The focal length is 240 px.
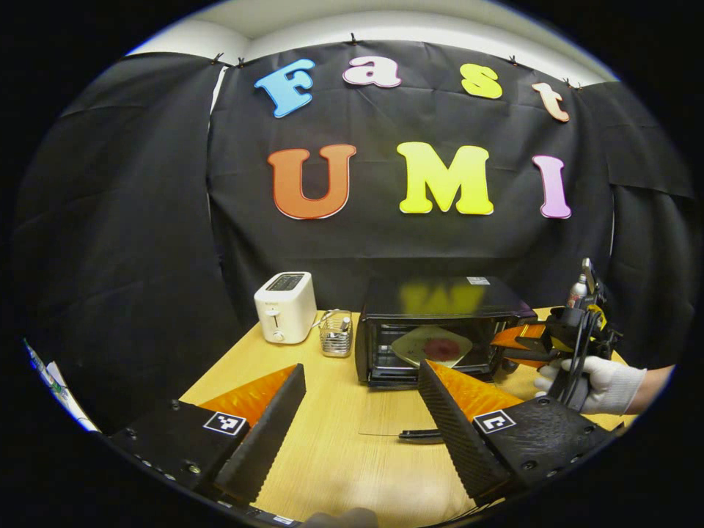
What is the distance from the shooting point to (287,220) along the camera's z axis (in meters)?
0.77

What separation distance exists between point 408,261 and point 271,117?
0.80m

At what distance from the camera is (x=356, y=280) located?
0.80 m

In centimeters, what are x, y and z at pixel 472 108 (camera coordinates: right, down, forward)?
(44.6, -68.5, 61.2)

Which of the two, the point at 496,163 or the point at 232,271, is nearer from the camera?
the point at 496,163

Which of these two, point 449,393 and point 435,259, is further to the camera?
point 435,259

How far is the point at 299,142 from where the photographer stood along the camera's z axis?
708 millimetres

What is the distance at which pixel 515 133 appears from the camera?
61.0 cm

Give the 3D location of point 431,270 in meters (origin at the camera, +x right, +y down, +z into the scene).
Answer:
(0.269, 0.026, 0.759)

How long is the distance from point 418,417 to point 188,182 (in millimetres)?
980

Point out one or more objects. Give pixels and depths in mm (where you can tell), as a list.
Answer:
- white toaster [285,306]: 533 mm
- tabletop [336,446]: 265 mm
- small wire basket [336,334]
- electric oven [444,296]: 417 mm

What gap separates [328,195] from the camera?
0.74m

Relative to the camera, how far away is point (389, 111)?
65.7 centimetres

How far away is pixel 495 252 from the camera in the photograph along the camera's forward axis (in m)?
0.71

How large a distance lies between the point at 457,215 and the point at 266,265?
0.70 m

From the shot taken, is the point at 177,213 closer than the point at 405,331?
No

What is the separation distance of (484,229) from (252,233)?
815 millimetres

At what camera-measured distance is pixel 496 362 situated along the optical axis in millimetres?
348
